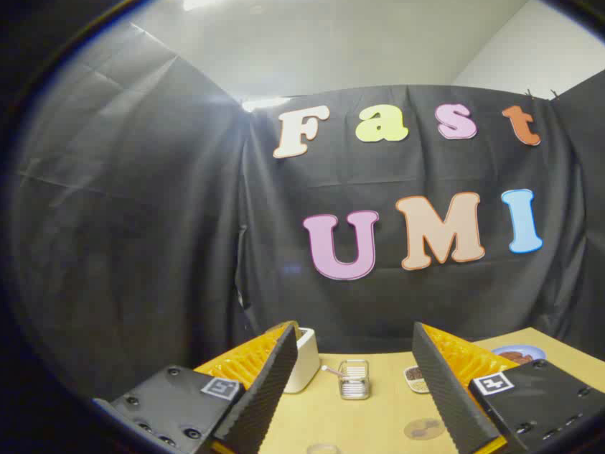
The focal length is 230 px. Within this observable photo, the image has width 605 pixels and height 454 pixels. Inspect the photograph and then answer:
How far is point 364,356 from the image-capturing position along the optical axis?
604 mm

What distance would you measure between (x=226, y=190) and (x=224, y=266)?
0.355 metres

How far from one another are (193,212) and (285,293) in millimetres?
491

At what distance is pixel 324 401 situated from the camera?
403mm

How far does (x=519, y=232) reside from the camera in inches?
25.08

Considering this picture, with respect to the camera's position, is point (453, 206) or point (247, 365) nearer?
point (247, 365)

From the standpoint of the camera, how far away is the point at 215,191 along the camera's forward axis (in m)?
0.912

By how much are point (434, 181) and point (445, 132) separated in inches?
11.79

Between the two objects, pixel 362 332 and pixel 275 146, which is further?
pixel 275 146

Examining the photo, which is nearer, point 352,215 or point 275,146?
point 352,215

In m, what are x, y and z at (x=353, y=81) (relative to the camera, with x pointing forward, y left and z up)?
(1.203, -0.250, 1.064)

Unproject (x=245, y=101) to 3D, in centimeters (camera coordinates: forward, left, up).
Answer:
(114.8, 37.7, 80.9)

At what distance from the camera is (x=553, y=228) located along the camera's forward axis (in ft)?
1.873

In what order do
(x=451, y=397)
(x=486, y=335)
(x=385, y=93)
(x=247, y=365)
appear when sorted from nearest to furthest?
(x=451, y=397), (x=247, y=365), (x=486, y=335), (x=385, y=93)

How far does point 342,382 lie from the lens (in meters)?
0.431

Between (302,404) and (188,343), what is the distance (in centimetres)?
47.0

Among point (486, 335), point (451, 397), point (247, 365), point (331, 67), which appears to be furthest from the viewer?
point (331, 67)

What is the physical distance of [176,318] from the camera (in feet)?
2.124

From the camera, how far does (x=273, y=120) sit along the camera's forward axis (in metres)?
1.079

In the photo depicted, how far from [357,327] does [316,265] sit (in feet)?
1.018

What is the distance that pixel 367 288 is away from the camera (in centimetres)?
79.0

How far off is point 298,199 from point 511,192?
89.7 cm

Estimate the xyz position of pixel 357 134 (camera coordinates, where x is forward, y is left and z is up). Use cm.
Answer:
(92.4, -21.4, 45.8)
